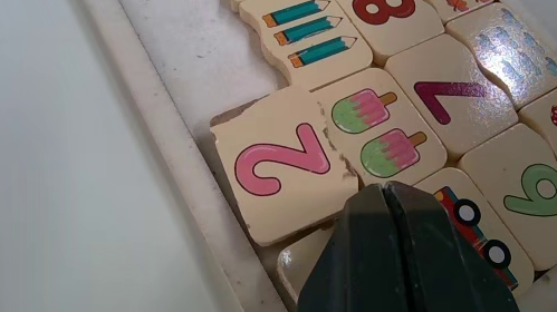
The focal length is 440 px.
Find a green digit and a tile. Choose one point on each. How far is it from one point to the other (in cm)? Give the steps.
Green digit: at (530, 205), depth ≈ 11.6 cm
Tile: at (467, 110), depth ≈ 12.6 cm
Offset in the image plane ≈ 2.9 cm
Depth offset = 12.6 − 11.6 = 1.0 cm
Total distance = √(offset in the image plane² + depth offset²) = √(2.9² + 1.0²) = 3.1 cm
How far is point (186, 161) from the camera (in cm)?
10.7
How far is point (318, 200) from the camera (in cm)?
10.6
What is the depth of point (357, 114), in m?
0.12
